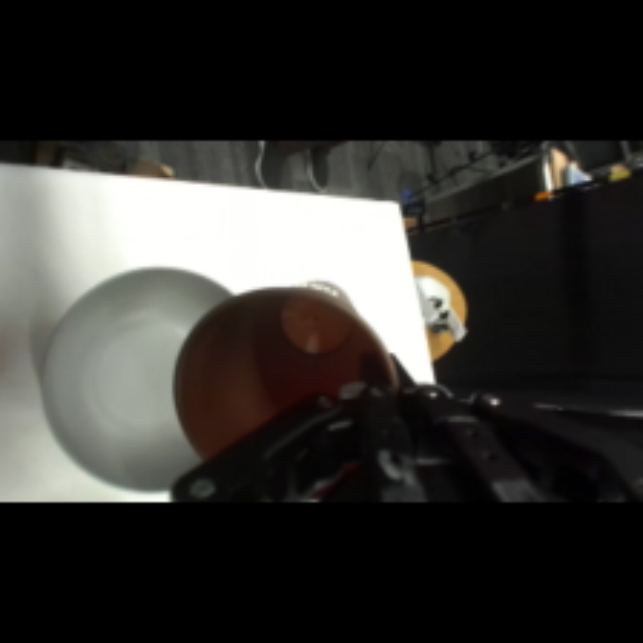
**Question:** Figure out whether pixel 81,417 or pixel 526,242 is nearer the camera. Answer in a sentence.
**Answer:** Of pixel 526,242 and pixel 81,417, the lower depth value goes to pixel 81,417.

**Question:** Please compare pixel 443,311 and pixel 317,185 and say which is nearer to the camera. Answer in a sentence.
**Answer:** The nearer to the camera, of pixel 443,311 and pixel 317,185, is pixel 443,311.

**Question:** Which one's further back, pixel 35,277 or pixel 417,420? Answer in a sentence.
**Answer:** Between pixel 35,277 and pixel 417,420, the greater distance from the camera belongs to pixel 35,277.

